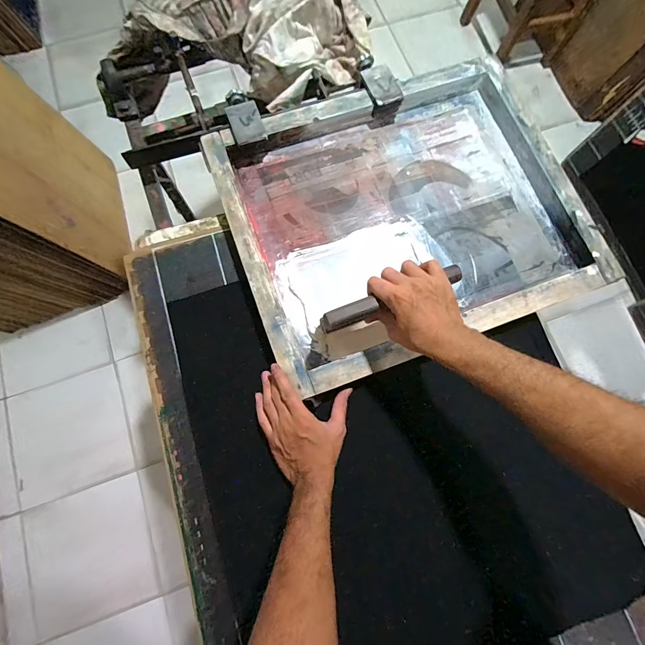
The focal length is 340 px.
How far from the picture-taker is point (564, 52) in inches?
60.00

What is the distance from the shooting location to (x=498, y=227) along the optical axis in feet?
1.935

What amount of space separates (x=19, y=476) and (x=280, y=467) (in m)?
1.261

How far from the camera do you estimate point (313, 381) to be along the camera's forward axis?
0.482 meters

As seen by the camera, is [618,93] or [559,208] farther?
[618,93]

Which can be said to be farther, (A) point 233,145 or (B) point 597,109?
(B) point 597,109

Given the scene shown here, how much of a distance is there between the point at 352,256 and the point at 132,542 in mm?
1420

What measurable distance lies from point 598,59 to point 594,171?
505mm

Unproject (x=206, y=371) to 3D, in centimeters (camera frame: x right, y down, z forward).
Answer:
(-18.3, 7.8, 53.3)

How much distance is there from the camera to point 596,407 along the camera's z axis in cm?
29.5

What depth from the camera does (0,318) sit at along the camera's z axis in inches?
46.49

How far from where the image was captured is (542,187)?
1.948 feet

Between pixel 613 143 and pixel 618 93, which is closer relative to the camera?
pixel 613 143

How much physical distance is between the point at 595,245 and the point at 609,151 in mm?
1150

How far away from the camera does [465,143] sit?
623 mm

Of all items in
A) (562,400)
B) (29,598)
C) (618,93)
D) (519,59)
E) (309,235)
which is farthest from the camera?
(519,59)

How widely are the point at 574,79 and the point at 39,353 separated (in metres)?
2.545

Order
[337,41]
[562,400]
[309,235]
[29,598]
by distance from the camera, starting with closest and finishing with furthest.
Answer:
1. [562,400]
2. [309,235]
3. [337,41]
4. [29,598]

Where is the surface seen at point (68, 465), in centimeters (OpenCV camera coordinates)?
(-91.0, 51.2, 121.0)

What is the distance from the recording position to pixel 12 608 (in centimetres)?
107.8

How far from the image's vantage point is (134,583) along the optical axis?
1.242m

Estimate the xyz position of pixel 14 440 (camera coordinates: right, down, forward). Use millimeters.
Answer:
(-1092, 420, 1198)

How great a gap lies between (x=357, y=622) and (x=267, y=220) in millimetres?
624
